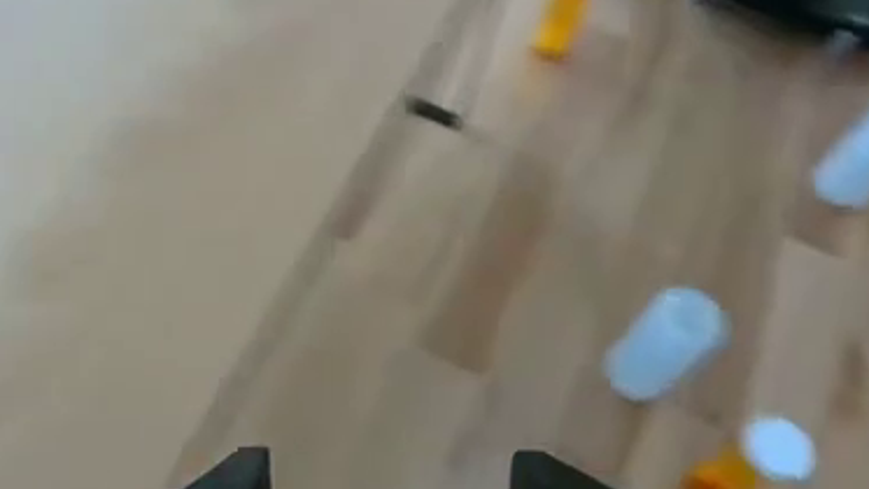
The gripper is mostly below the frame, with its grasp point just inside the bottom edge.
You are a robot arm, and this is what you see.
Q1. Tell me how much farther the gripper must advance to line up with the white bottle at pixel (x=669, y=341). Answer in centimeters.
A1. ~22.9 cm.

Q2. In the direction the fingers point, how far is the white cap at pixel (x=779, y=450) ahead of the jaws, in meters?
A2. ~0.185 m.

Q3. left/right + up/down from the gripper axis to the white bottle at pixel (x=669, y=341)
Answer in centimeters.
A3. 14.1 cm right, 5.5 cm down.

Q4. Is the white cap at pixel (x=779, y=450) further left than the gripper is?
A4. No.

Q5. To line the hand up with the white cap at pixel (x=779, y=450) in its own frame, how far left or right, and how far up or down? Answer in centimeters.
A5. 17.5 cm right, 8.9 cm down.

